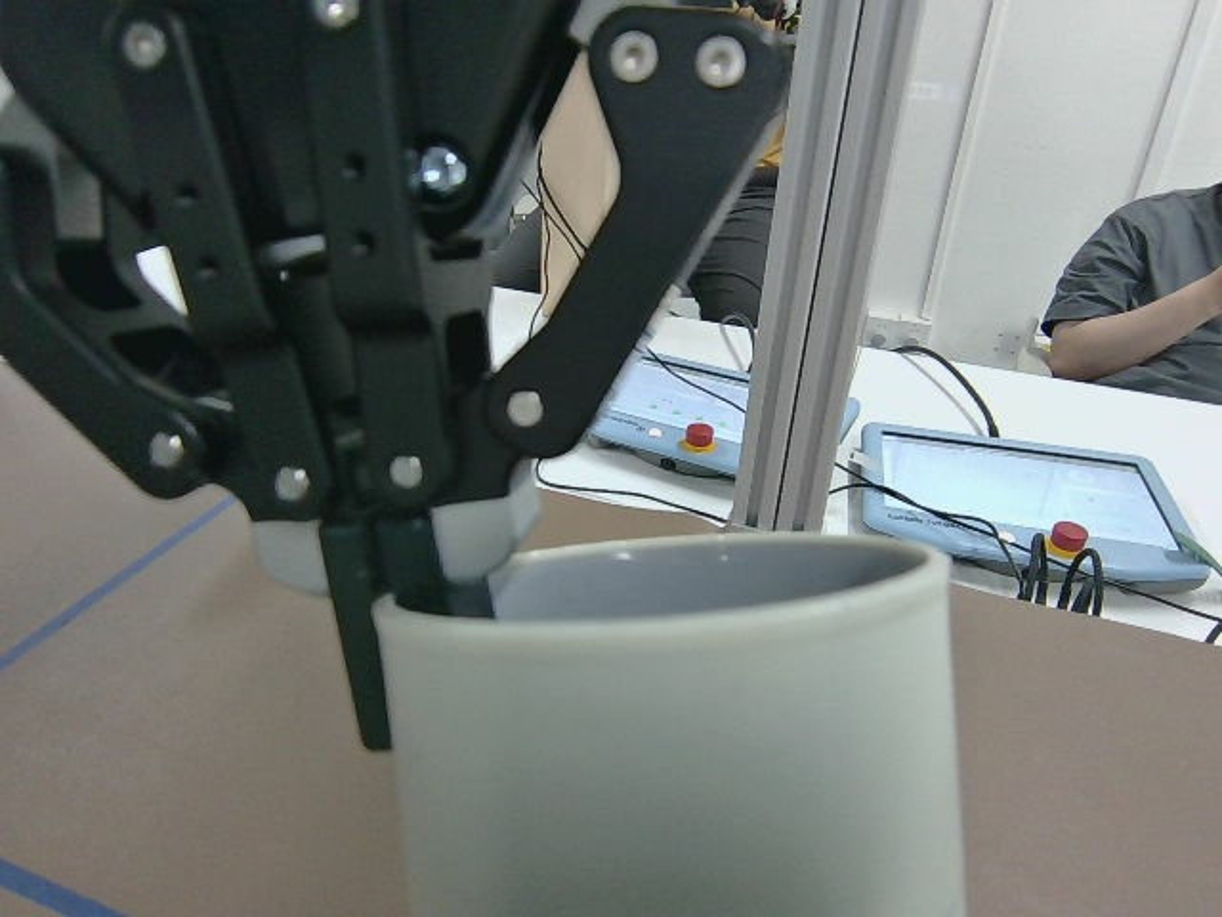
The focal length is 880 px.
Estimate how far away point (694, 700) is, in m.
0.110
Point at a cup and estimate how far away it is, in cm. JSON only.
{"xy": [701, 725], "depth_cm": 11.1}
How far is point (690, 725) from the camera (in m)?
0.111
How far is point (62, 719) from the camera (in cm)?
47.8
